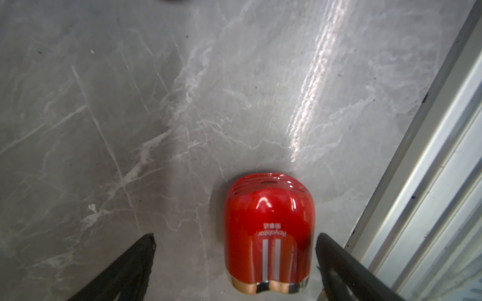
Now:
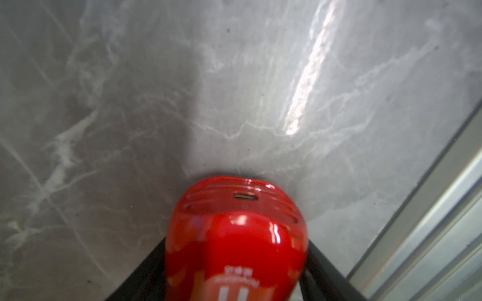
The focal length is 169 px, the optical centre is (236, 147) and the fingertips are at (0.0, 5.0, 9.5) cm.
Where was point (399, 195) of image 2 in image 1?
[366, 193]
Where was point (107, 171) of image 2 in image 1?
[169, 168]
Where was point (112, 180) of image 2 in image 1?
[170, 175]
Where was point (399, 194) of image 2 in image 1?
[366, 192]
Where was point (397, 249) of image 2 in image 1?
[372, 238]
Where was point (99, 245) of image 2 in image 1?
[149, 226]
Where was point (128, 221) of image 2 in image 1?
[175, 207]
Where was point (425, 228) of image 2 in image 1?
[390, 221]
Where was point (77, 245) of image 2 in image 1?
[133, 226]
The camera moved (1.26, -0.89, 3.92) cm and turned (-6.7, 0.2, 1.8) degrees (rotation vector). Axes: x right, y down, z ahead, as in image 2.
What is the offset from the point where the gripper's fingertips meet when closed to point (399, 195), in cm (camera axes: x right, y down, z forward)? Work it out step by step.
Match in image 1: (366, 193)
Lens distortion: small
With the camera's turn undone = (366, 193) rotated by (6.7, -0.2, -1.8) degrees = (363, 168)
Parallax in x = 363 - 399 = -36 px
Pixels from centre = 363 - 236 = 127 px
Depth = (focal length * move right - pixels from centre * move ahead) / parallax = (169 * 1.26 - 127 * 3.92) / (-36) = (212.94 - 497.84) / (-36) = -284.9 / (-36) = 7.9 cm
Right of the camera ≈ 7.7 cm
Down from the camera ≈ 2.1 cm
From the fingertips = (right, down, depth) - fingertips = (7.7, 2.1, 7.9) - (0.0, 5.0, 9.5) = (7.7, -2.9, -1.6) cm
Would closing now pinch that exact spot? no
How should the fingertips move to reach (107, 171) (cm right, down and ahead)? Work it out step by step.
Match in image 1: (169, 168)
Lens distortion: small
With the camera's turn undone = (169, 168) rotated by (6.7, -0.2, -1.8) degrees = (169, 150)
Parallax in x = 169 - 107 = 62 px
Pixels from centre = 169 - 236 = -67 px
Depth = (focal length * move right - pixels from centre * move ahead) / parallax = (169 * 1.26 - (-67) * 3.92) / 62 = (212.94 - (-262.64)) / 62 = 475.58 / 62 = 7.7 cm
Right of the camera = (x - centre x) * depth / focal length = (107 - 236) * 7.7 / 169 = -5.9 cm
Down from the camera = (y - centre y) * depth / focal length = (171 - 147) * 7.7 / 169 = 1.1 cm
From the fingertips = (right, down, depth) - fingertips = (-5.9, 1.1, 7.7) - (0.0, 5.0, 9.5) = (-5.9, -3.9, -1.8) cm
Would closing now pinch that exact spot? no
